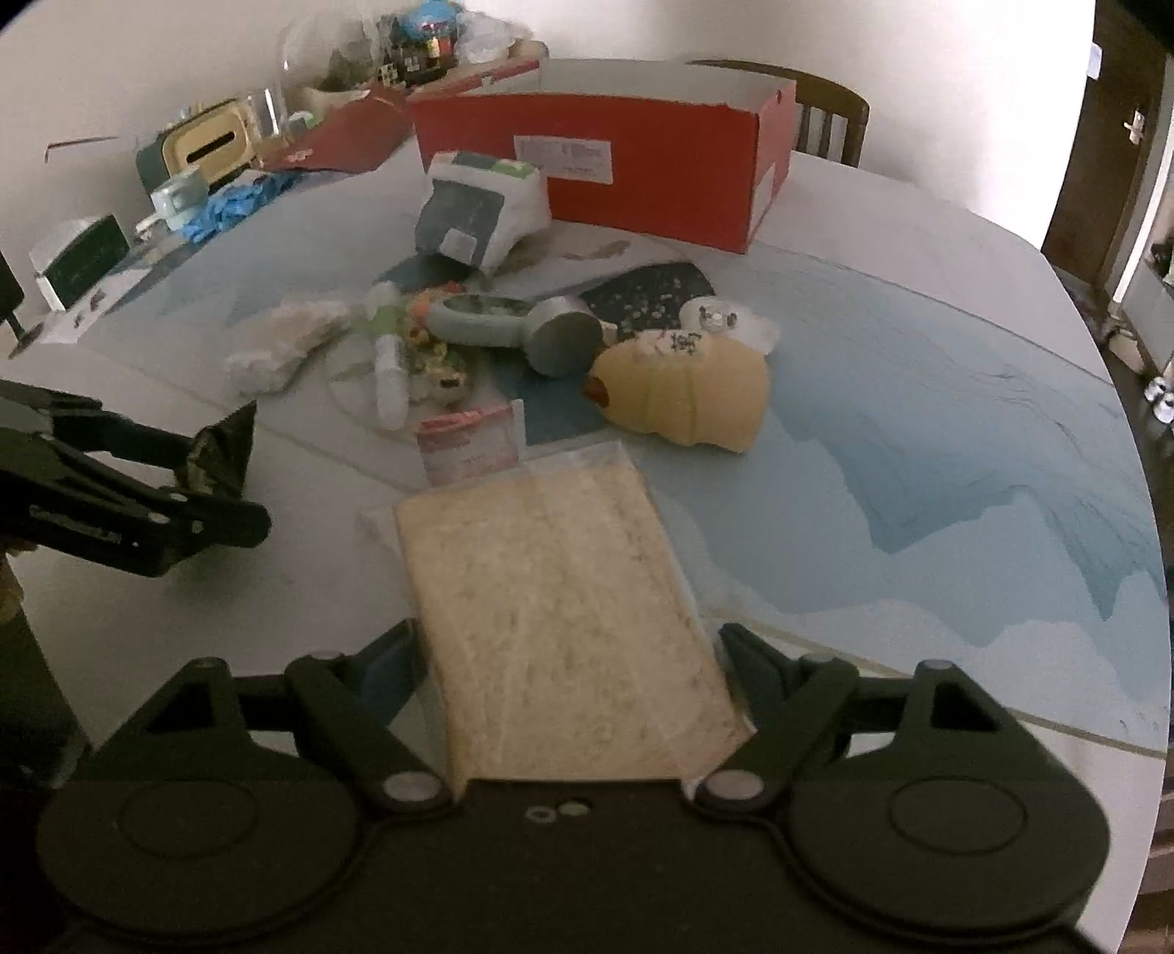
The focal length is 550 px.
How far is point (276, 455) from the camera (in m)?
0.255
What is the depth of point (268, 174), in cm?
53.8
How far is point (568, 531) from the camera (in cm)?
14.5
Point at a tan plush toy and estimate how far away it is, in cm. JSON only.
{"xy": [690, 389], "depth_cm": 20.5}
